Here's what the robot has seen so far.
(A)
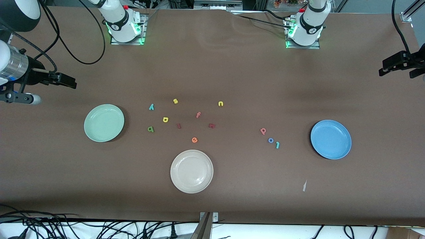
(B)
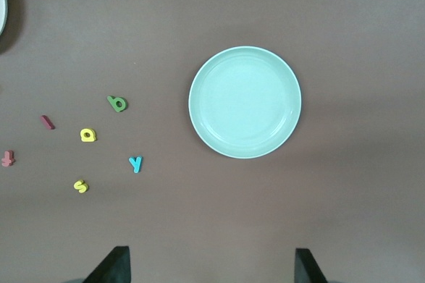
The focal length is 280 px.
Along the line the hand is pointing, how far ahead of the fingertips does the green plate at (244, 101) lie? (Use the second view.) About 36.5 cm.
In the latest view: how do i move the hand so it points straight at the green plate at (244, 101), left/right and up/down Right 3.5 cm / up 11.1 cm.
